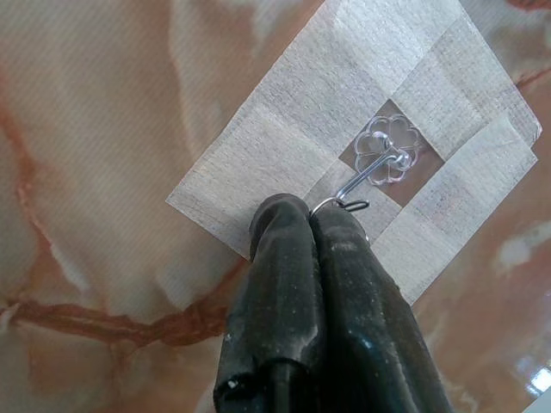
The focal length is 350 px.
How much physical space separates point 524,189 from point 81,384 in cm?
18.4

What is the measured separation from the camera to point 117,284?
113 mm

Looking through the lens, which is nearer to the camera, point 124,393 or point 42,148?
point 42,148

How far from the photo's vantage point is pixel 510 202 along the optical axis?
135 mm

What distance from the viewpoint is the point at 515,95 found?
0.385 ft

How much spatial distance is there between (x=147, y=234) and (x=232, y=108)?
47mm

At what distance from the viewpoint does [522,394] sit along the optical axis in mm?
195

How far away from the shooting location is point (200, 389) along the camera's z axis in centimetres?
13.8

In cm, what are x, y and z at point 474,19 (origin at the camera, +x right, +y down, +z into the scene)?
(6.3, -5.4, 10.4)

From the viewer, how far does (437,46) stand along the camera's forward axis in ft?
0.345

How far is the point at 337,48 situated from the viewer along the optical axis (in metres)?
0.099

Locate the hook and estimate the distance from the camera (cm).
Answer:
(386,158), 11.5 cm

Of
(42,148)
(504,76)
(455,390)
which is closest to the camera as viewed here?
(42,148)

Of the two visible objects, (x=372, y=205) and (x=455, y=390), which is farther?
(x=455, y=390)

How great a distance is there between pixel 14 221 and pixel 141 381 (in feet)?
0.246

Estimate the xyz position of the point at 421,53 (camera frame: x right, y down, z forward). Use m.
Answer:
(0.047, -0.044, 0.105)

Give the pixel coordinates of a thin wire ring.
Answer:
(346,206)

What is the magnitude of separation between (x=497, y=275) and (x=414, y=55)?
0.108 m

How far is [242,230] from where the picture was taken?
11.4 cm
